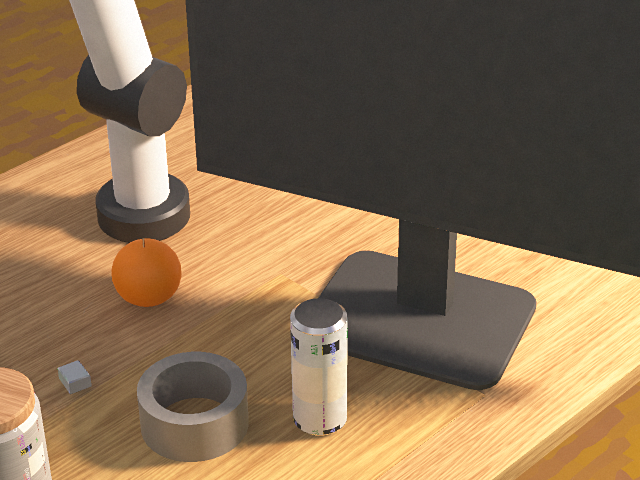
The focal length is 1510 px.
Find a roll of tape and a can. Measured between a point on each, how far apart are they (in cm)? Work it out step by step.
Roll of tape: pixel (189, 384), depth ≈ 149.5 cm
Can: pixel (319, 366), depth ≈ 140.3 cm
Gap across the image ≈ 13.1 cm
Depth gap = 149.5 - 140.3 = 9.2 cm
Distance = sqrt(gap across the image^2 + depth gap^2) = sqrt(13.1^2 + 9.2^2) = 16.0 cm
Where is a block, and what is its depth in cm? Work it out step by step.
Location: (74, 377)
Opposite edges: (69, 363), (79, 390)
Size in pixels = sqrt((79 - 69)^2 + (390 - 363)^2) = 29 px
True size ≈ 3.1 cm
Depth = focal length * true size / size in pixels = 1510 * 3.1 / 29 = 161.4 cm
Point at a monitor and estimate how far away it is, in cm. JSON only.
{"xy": [432, 149], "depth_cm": 146.7}
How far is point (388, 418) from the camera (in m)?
1.48
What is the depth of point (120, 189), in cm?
170.7
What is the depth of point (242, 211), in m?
1.77
